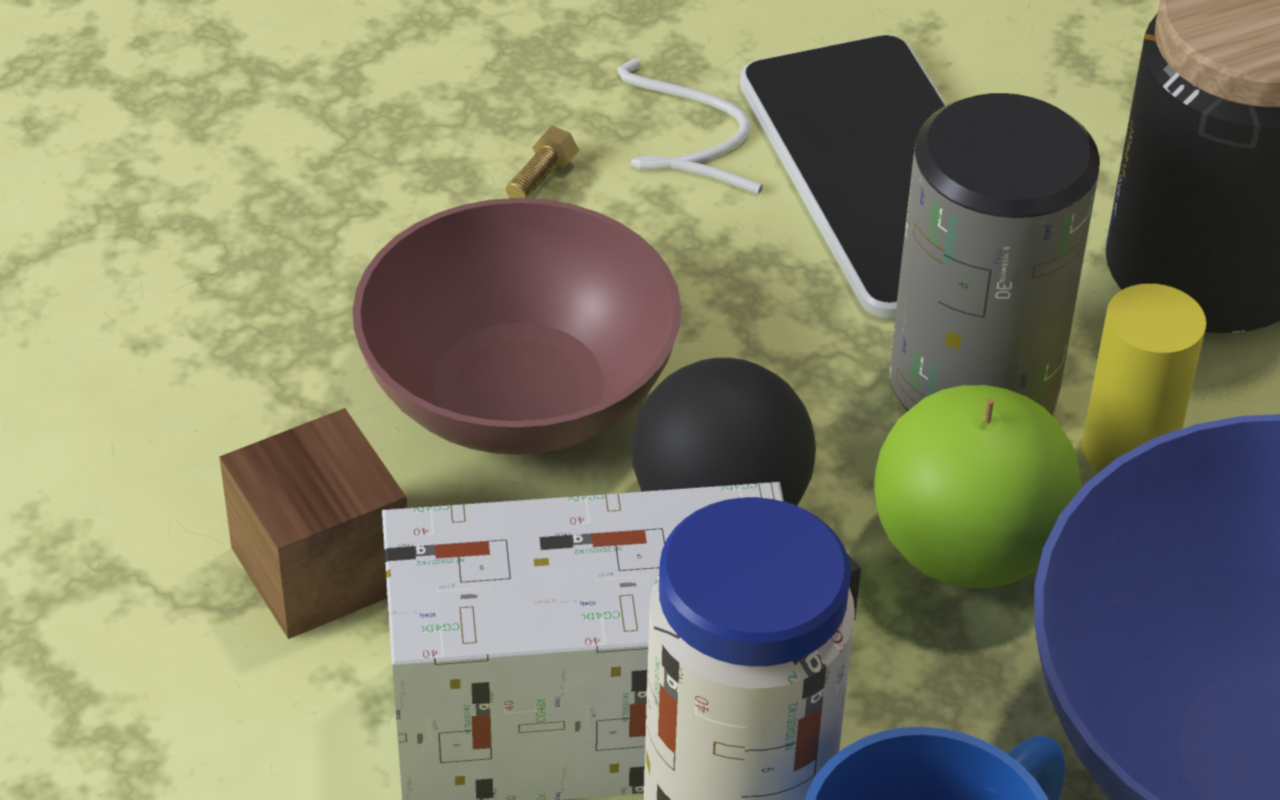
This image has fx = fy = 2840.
### Jaw opening for the bowl near (517, 323)? In centimetres, please. Roughly is fine. Use a full sentence.
The span of the bowl near (517, 323) from edge to edge is 12 centimeters.

### I need to know which is nearer the camera, the box near (528, 641) or the bowl near (517, 323). Use a full sentence.
Checking the box near (528, 641) against the bowl near (517, 323), the one with less depth is the box.

### Measure the straight-line distance from the box near (528, 641) to the jar near (746, 653). In centimetres, please. Roughly is fine. Use a full sentence.
Measured in 3D, the distance from the box near (528, 641) to the jar near (746, 653) is 11 centimeters.

